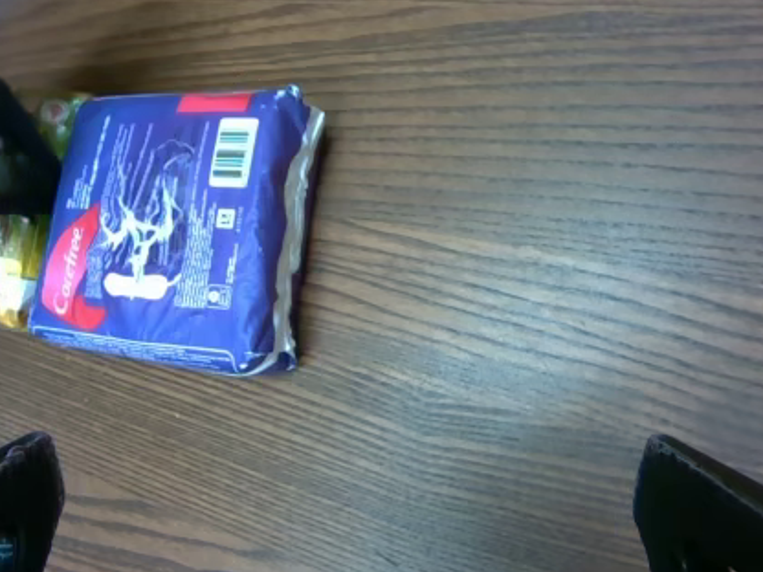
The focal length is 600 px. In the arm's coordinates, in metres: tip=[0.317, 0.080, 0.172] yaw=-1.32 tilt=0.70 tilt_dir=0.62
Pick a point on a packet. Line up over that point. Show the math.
Packet: pixel (186, 195)
Going straight down, the gripper lands at: (467, 410)
Gap right in the picture ≈ -0.113 m
Gap up in the picture ≈ 0.093 m
Picture right, in the arm's axes = (cos(yaw), sin(yaw)) = (cos(-1.32), sin(-1.32)) = (0.248, -0.969)
Picture up, in the arm's axes = (-sin(yaw), cos(yaw)) = (0.969, 0.248)
Move = gap right · picture right + gap up · picture up = -0.113 · (0.248, -0.969) + 0.093 · (0.969, 0.248) = (0.062, 0.133) m
Goal = tip + move = (0.317, 0.080) + (0.062, 0.133) = (0.379, 0.213) m
Distance to move = √(0.062² + 0.133²) = 0.147 m
Already lined up (within 0.02 m)? 0.147 ≥ 0.02, so no
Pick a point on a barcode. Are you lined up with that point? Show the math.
Barcode: pixel (237, 129)
Going straight down, the gripper lands at: (467, 410)
Gap right in the picture ≈ -0.090 m
Gap up in the picture ≈ 0.122 m
Picture right, in the arm's axes = (cos(yaw), sin(yaw)) = (cos(-1.32), sin(-1.32)) = (0.248, -0.969)
Picture up, in the arm's axes = (-sin(yaw), cos(yaw)) = (0.969, 0.248)
Move = gap right · picture right + gap up · picture up = -0.090 · (0.248, -0.969) + 0.122 · (0.969, 0.248) = (0.096, 0.117) m
Goal = tip + move = (0.317, 0.080) + (0.096, 0.117) = (0.413, 0.197) m
Distance to move = √(0.096² + 0.117²) = 0.151 m
Lined up (within 0.02 m)? 0.151 ≥ 0.02, so no
